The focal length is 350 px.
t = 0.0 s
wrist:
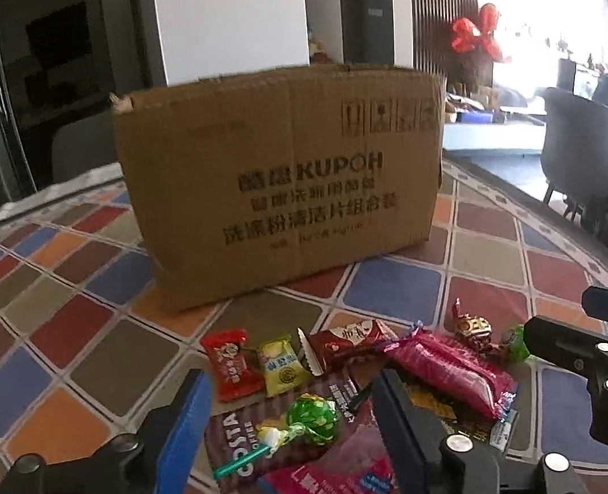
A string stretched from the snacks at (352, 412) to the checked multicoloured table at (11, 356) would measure 281 mm.
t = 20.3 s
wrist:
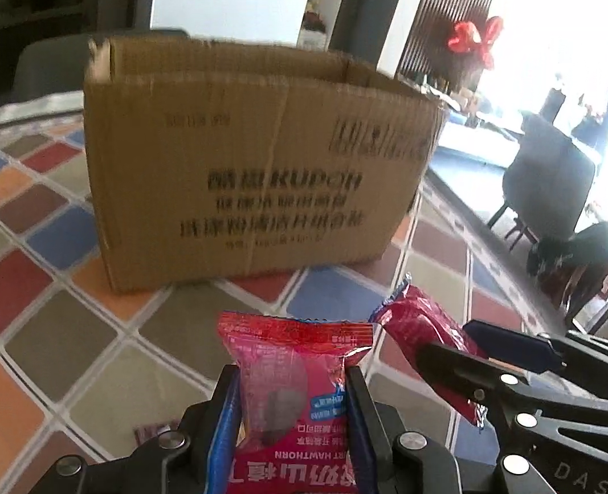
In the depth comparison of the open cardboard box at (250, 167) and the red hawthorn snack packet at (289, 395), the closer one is the red hawthorn snack packet.
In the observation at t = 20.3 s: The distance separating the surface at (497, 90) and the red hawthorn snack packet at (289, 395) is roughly 3378 mm.
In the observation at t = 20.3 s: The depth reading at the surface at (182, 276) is 235 mm.
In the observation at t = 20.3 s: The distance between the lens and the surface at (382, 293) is 291 mm.
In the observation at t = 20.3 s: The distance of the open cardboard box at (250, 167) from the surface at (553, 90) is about 3920 mm.
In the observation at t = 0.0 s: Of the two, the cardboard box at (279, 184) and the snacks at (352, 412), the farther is the cardboard box.
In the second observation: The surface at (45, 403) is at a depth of 151 mm.
